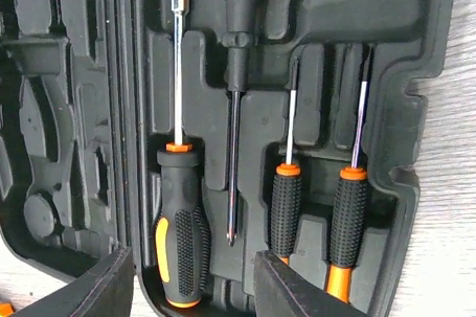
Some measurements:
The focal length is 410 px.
Relative to the small orange-tipped screwdriver at x=352, y=198, is a leftward gripper move in the camera view a move toward or away from it?
A. away from
B. toward
=> A
Which sideways direction, right or left, would not bring the gripper nearer to the small orange-tipped screwdriver at x=352, y=198 as the camera sees it?
A. right
B. left
=> B
